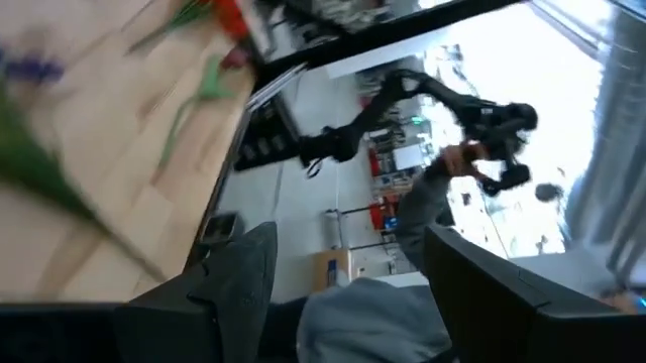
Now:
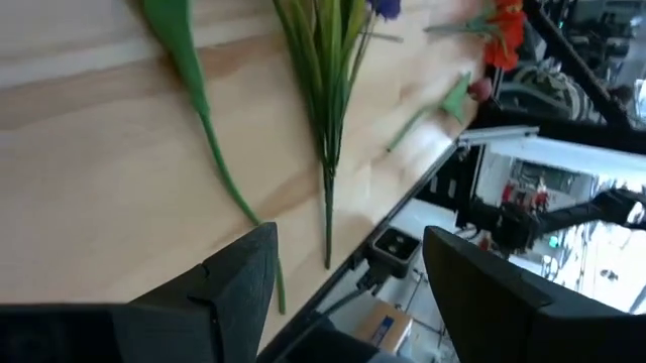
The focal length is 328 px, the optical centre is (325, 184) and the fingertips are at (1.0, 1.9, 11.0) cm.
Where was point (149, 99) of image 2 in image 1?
out of view
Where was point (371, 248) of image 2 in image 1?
[200, 243]
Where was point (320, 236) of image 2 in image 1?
[136, 265]
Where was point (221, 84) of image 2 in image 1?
out of view
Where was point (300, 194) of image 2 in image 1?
[81, 251]
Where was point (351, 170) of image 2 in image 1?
[129, 203]
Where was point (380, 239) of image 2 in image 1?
[205, 231]
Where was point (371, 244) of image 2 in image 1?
[199, 240]
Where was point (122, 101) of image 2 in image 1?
out of view
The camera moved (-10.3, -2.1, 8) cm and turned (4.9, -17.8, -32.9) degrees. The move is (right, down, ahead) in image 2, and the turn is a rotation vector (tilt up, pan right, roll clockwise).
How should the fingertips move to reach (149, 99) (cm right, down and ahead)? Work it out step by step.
Match in image 1: out of view, so can't triangulate
Estimated depth ≈ 14.0 cm
Right of the camera = (x - centre x) * depth / focal length = (149 - 325) * 14.0 / 328 = -7.5 cm
Down from the camera = (y - centre y) * depth / focal length = (99 - 184) * 14.0 / 328 = -3.6 cm
Offset = (right, down, depth) - fingertips = (-7.5, -3.6, 14.0) - (1.0, 1.9, 11.0) = (-8.5, -5.5, 3.0) cm
Between the fingers? no
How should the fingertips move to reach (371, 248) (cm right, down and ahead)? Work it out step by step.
Match in image 1: (200, 243)
Lens distortion: small
Without the rotation = (200, 243) rotated by (-4.9, 17.8, 32.9) degrees = (283, 220)
Shift in x = 283 - 371 = -88 px
Pixels from centre = 283 - 325 = -42 px
Depth = (focal length * move right - pixels from centre * move ahead) / shift = (328 * (-10.3) - (-42) * 8) / (-88) = (-3378.4 - (-336)) / (-88) = -3042.4 / (-88) = 34.6 cm
Right of the camera = (x - centre x) * depth / focal length = (371 - 325) * 34.6 / 328 = 4.9 cm
Down from the camera = (y - centre y) * depth / focal length = (248 - 184) * 34.6 / 328 = 6.8 cm
Offset = (right, down, depth) - fingertips = (4.9, 6.8, 34.6) - (1.0, 1.9, 11.0) = (3.9, 4.9, 23.6) cm
Between the fingers? no
